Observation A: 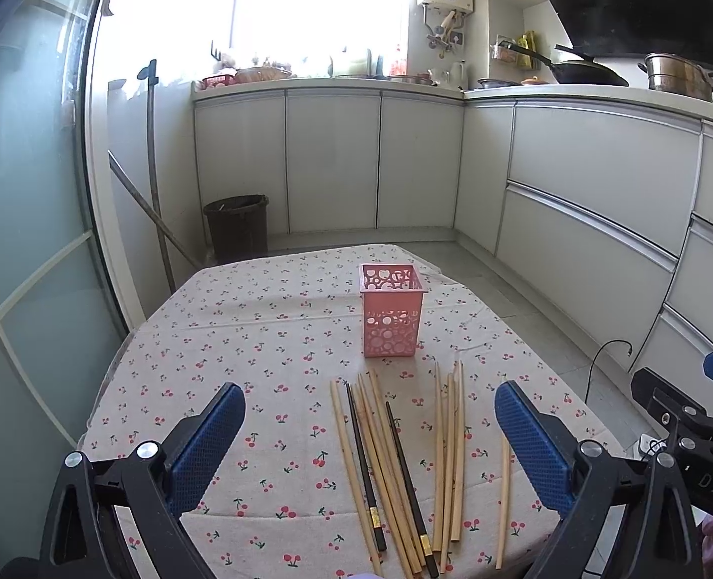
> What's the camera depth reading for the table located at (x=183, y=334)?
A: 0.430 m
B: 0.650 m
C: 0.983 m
A
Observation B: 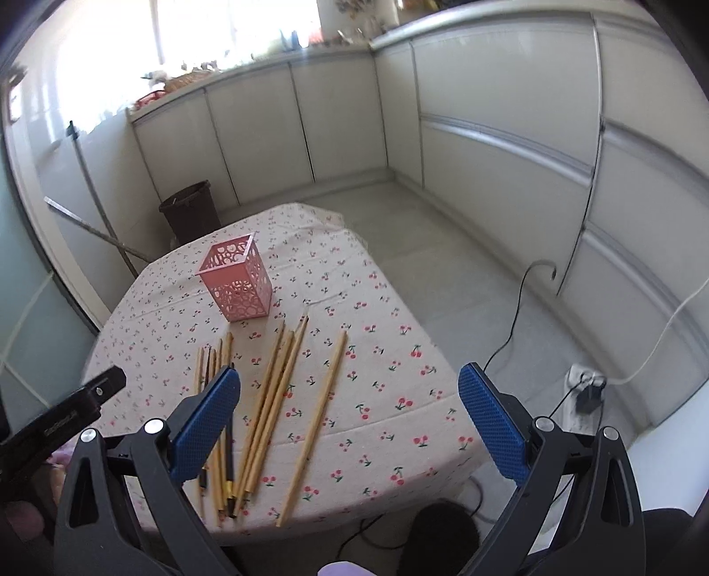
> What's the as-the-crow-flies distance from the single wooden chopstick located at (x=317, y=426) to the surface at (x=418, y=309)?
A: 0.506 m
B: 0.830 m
A
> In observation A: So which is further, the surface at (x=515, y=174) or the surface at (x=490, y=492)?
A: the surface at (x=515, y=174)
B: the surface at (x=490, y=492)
A
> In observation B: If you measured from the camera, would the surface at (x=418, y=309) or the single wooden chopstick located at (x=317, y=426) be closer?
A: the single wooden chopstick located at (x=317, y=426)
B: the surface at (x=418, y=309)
A
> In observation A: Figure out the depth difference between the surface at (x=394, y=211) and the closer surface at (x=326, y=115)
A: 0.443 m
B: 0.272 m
B
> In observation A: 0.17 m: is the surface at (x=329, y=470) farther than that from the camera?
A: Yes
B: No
A
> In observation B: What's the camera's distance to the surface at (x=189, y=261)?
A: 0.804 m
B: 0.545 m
B
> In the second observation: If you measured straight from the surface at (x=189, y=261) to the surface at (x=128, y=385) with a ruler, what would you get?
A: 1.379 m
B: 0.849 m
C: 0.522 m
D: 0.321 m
D
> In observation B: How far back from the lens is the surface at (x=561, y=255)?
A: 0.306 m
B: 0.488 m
B
